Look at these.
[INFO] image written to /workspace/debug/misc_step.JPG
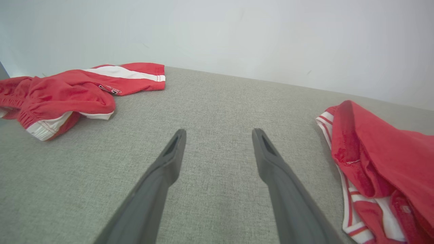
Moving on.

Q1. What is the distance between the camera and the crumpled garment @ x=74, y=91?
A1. 20.7 centimeters.

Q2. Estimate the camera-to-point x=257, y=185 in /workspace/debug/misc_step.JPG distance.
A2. 17.5 centimeters.

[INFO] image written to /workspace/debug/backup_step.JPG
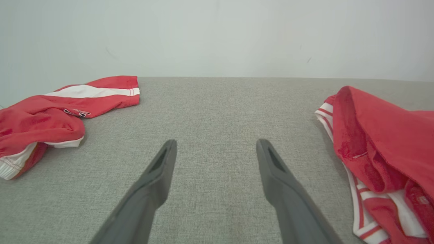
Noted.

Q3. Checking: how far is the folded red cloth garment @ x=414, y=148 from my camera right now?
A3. 17.8 centimeters.

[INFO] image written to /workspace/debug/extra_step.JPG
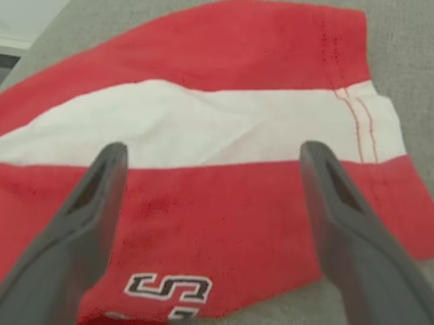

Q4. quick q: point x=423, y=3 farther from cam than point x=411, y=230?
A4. Yes.

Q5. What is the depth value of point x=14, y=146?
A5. 17.1 centimeters.

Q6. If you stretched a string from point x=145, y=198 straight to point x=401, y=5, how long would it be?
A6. 17.7 centimeters.

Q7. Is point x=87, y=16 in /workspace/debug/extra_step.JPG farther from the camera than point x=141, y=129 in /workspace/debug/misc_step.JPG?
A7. Yes.

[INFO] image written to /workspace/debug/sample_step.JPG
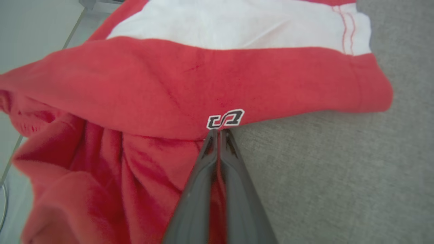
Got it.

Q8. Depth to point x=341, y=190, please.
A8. 8.2 centimeters.

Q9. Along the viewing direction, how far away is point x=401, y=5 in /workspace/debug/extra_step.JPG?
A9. 23.0 centimeters.

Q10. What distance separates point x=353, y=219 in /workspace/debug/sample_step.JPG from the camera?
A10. 7.9 centimeters.

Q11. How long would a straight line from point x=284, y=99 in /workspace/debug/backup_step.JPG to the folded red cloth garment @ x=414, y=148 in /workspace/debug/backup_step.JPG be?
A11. 18.1 centimeters.

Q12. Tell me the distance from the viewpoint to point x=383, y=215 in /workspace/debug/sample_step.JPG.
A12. 7.7 centimeters.

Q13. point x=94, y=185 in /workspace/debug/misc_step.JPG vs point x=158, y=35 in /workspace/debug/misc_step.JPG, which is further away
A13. Point x=158, y=35 in /workspace/debug/misc_step.JPG.

